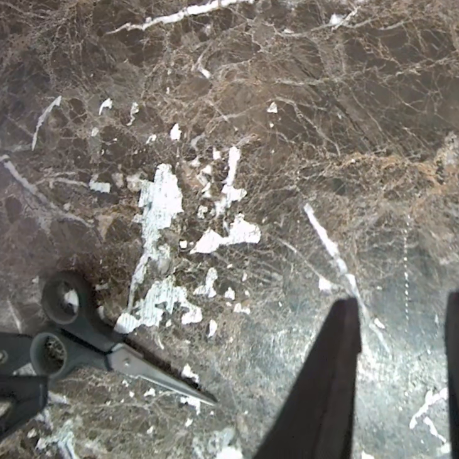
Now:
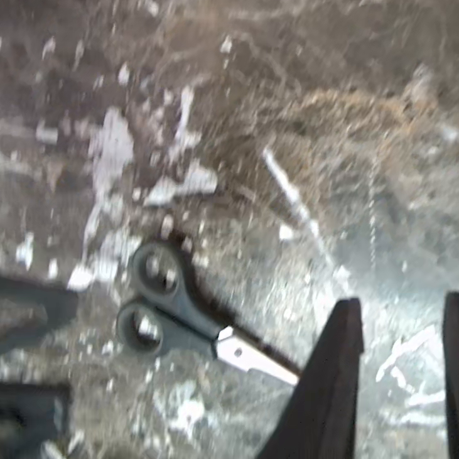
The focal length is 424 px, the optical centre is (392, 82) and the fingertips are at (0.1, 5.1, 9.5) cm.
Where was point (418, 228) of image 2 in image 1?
[449, 283]
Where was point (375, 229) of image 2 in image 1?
[409, 282]
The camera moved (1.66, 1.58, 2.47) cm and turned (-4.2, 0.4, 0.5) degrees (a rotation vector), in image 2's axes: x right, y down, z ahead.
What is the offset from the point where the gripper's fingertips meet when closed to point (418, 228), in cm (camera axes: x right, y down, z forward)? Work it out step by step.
Same point in image 1: (449, 283)
Lens distortion: small
Corrected for the turn = (449, 283) rotated by (4.2, -0.4, -0.5) degrees = (446, 246)
Disparity in x = 446 − 418 = 28 px
Pixels from centre = 446 − 392 = 54 px
Depth = (focal length × move right − pixels from centre × move ahead) ÷ disparity = (424 × 1.66 − 54 × 2.47) ÷ 28 = (703.84 − 133.38) ÷ 28 = 570.46 ÷ 28 = 20.4 cm
Right of the camera ≈ 1.3 cm
Down from the camera ≈ 6.6 cm
Offset = (right, down, depth) − fingertips = (1.3, 6.6, 20.4) − (0.1, 5.1, 9.5) = (1.2, 1.5, 10.9) cm
Between the fingers? no
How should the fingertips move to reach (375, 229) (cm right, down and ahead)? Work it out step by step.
Same point in image 1: (409, 282)
Lens distortion: small
Corrected for the turn = (409, 282) rotated by (4.2, -0.4, -0.5) degrees = (407, 245)
Disparity in x = 407 − 375 = 32 px
Pixels from centre = 407 − 392 = 15 px
Depth = (focal length × move right − pixels from centre × move ahead) ÷ disparity = (424 × 1.66 − 15 × 2.47) ÷ 32 = (703.84 − 37.05) ÷ 32 = 666.79 ÷ 32 = 20.8 cm
Right of the camera ≈ -0.8 cm
Down from the camera ≈ 6.7 cm
Offset = (right, down, depth) − fingertips = (-0.8, 6.7, 20.8) − (0.1, 5.1, 9.5) = (-0.9, 1.6, 11.3) cm
Between the fingers? no
